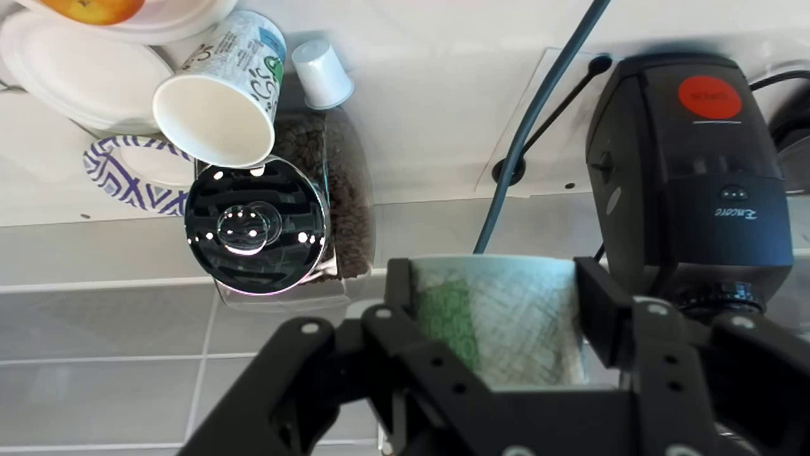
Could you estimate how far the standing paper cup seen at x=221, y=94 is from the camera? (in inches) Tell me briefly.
Estimated at 13.4 inches.
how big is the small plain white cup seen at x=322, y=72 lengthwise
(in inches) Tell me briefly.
Around 2.4 inches long.
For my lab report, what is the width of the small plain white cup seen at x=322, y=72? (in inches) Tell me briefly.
Around 1.6 inches, I'd say.
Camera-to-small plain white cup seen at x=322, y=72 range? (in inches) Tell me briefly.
Looks like 16.2 inches.
